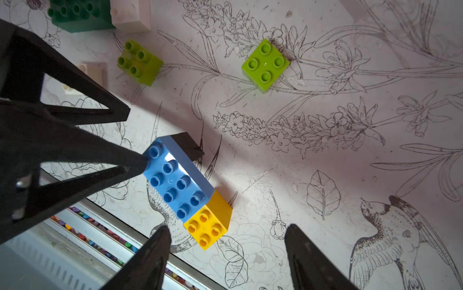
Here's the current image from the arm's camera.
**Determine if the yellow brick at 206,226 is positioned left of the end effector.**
yes

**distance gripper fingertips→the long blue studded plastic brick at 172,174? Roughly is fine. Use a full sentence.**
The fingertips are 64 mm from the long blue studded plastic brick at 172,174.

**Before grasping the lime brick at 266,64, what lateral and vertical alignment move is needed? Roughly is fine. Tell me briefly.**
Correction is 34 mm right and 80 mm up.

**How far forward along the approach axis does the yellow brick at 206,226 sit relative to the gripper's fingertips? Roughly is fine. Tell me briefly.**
42 mm along the approach axis.

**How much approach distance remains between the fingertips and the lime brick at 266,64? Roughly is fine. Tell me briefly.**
Roughly 99 mm.

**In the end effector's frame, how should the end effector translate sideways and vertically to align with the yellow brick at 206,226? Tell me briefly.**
It's 21 mm left and 47 mm down.

